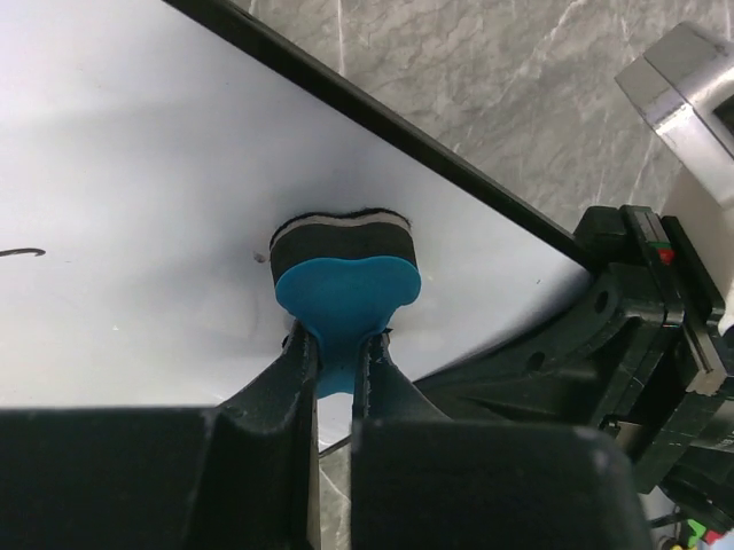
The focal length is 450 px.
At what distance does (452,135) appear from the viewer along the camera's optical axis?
293 mm

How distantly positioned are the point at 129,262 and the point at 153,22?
0.066 m

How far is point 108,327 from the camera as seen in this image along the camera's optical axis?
14.3cm

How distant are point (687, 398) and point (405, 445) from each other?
0.142 m

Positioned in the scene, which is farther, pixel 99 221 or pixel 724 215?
pixel 724 215

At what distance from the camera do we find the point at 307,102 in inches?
3.78

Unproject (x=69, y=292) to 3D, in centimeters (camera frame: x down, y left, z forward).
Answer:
(0.4, 8.6, 12.9)

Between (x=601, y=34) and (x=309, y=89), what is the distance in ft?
1.093

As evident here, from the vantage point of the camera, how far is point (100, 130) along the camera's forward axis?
0.308 feet

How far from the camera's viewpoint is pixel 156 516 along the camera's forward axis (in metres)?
0.031

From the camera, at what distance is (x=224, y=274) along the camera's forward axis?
0.132m

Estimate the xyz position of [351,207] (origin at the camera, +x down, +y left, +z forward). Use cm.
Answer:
(-1.9, 0.4, 12.0)

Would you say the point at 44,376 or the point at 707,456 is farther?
the point at 707,456

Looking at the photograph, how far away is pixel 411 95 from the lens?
0.273 meters

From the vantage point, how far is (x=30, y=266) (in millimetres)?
121

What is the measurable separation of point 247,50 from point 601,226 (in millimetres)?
129

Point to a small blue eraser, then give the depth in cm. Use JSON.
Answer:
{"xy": [344, 292], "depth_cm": 11.7}
